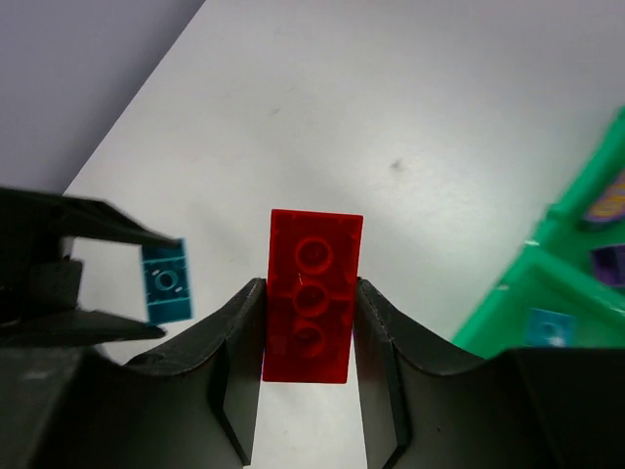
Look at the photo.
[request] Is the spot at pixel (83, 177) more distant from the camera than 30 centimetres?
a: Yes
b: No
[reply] a
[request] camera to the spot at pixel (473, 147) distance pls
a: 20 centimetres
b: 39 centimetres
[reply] b
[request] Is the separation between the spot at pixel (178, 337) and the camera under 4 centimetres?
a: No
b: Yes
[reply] a
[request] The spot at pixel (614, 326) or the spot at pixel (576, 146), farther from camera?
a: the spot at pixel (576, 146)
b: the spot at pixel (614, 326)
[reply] a
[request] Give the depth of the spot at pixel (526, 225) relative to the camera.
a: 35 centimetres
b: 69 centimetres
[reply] a
